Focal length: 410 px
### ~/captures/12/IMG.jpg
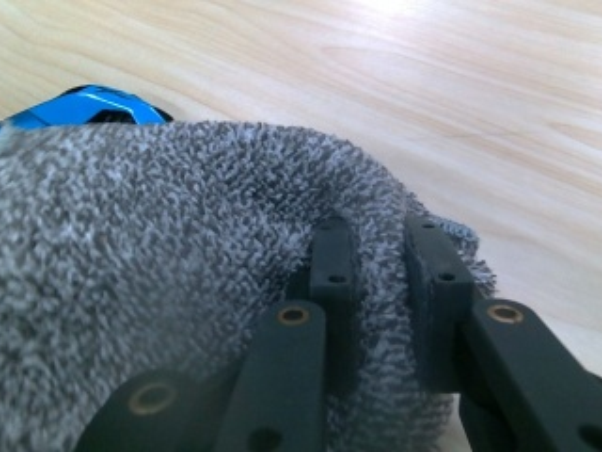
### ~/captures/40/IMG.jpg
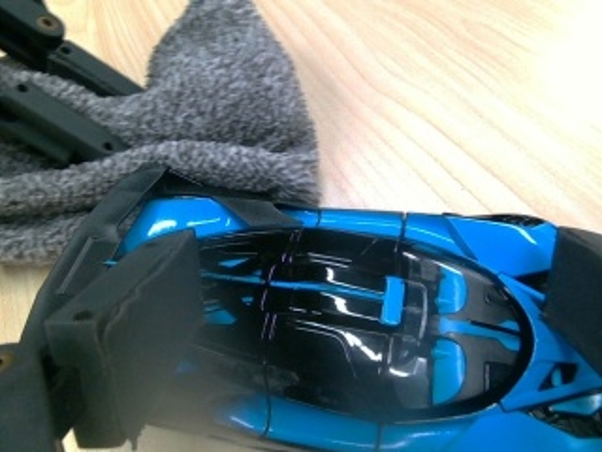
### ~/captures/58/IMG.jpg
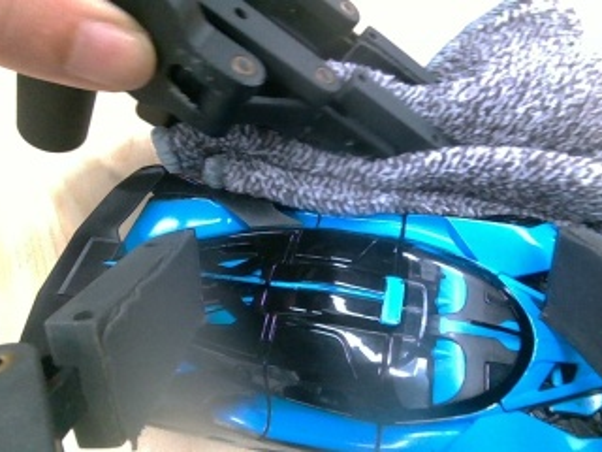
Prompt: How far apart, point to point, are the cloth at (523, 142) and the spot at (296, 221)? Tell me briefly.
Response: Around 68 millimeters.

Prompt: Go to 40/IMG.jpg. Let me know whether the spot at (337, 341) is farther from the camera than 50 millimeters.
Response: yes

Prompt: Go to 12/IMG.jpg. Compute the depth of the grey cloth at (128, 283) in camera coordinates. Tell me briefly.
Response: Its depth is about 76 millimeters.

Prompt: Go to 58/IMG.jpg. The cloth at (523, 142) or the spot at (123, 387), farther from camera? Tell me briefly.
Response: The cloth at (523, 142), by depth.

